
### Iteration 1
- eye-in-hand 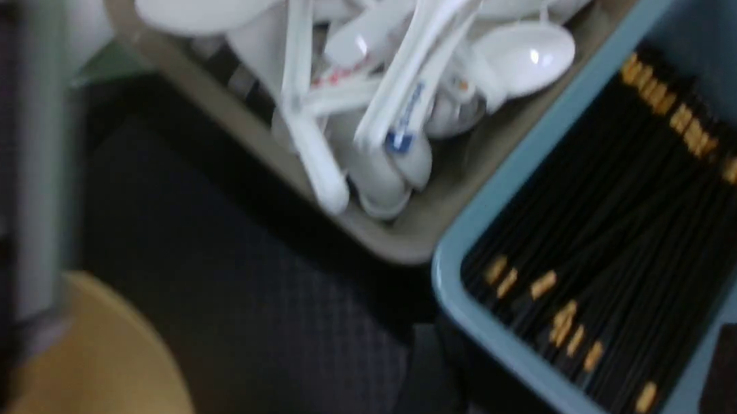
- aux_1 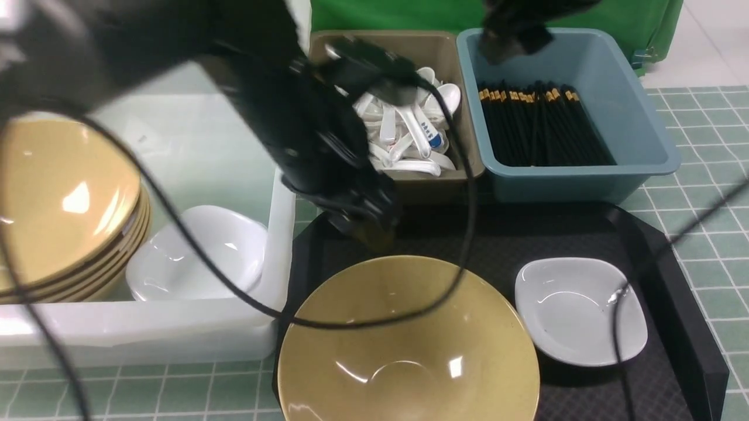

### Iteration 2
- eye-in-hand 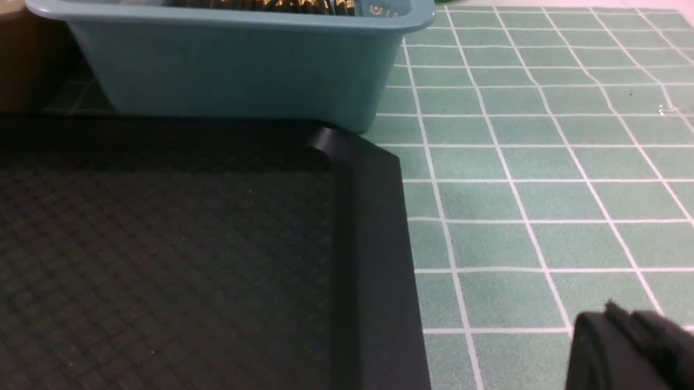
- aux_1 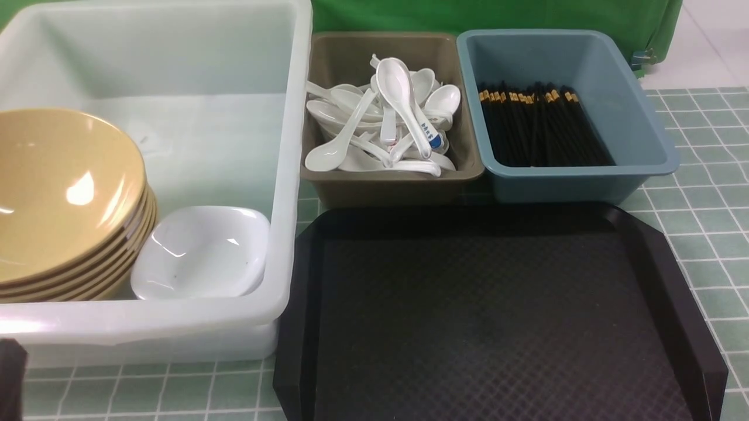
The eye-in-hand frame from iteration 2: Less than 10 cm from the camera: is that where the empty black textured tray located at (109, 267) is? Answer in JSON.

{"result": false}

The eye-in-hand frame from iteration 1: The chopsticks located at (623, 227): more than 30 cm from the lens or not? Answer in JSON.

{"result": true}

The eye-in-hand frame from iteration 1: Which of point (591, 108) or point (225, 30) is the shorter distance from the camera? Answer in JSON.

{"result": "point (225, 30)"}

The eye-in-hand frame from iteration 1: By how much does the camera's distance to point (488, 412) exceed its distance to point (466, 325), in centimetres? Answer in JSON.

{"result_cm": 8.3}

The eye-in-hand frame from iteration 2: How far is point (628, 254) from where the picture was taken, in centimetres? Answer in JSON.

{"result_cm": 32.9}

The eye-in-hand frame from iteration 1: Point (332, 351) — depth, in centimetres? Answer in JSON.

{"result_cm": 38.6}

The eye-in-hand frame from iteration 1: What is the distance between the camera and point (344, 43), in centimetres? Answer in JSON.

{"result_cm": 34.0}

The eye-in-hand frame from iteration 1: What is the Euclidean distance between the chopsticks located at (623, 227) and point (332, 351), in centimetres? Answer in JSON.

{"result_cm": 21.5}

